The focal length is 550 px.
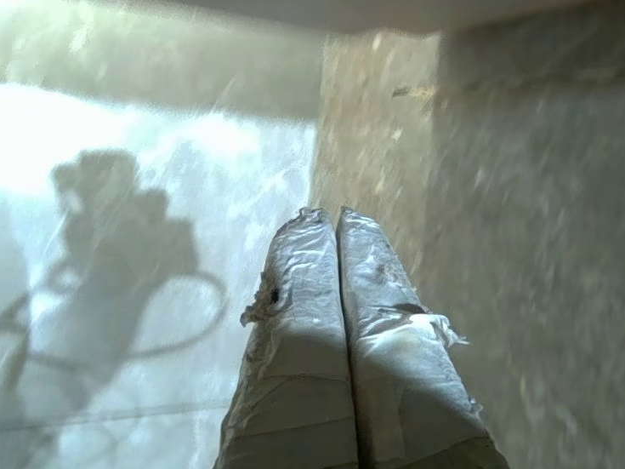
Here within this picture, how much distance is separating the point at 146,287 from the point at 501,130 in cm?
37.3

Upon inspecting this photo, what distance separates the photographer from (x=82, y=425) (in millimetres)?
550

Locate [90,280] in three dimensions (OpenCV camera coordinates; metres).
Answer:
(-0.222, 0.046, 0.536)

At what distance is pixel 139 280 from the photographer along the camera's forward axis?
0.558 metres

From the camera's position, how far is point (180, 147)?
1.834ft

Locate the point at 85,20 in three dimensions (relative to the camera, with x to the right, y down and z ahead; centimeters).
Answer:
(-20.9, -19.6, 50.2)

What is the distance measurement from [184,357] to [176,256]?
0.114 m

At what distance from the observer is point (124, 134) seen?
53.1 cm

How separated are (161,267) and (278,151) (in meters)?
0.179

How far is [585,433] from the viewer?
0.312 meters

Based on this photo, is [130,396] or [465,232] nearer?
[465,232]

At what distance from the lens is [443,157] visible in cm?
42.6

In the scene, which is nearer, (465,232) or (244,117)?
(465,232)

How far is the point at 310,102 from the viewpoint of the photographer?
24.07 inches

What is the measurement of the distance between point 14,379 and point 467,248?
43.8 centimetres

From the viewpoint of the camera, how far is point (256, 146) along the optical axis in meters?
0.595

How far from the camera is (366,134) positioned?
525mm

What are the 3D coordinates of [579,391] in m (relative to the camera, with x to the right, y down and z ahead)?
(0.153, 0.090, 0.316)

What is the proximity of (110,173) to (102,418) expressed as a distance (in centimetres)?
25.6

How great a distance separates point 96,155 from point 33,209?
0.078 m
